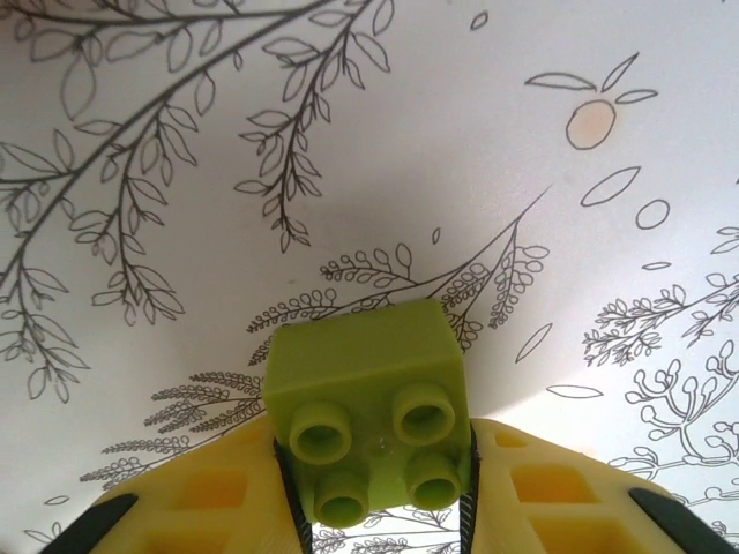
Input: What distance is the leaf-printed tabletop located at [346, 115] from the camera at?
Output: 2.8 inches
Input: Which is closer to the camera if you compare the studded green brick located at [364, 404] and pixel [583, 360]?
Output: the studded green brick located at [364, 404]
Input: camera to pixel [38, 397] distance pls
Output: 3.4 inches
